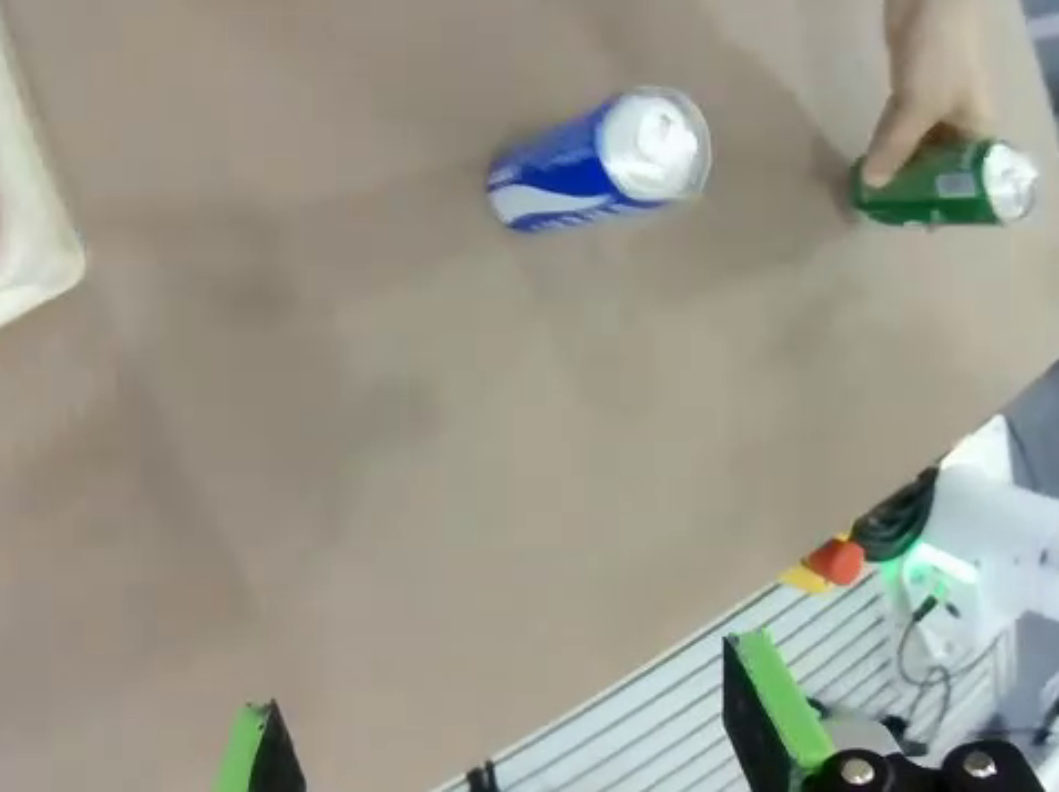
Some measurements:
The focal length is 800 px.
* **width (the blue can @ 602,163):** 2 inches.
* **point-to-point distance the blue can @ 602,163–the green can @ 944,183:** 10 inches.
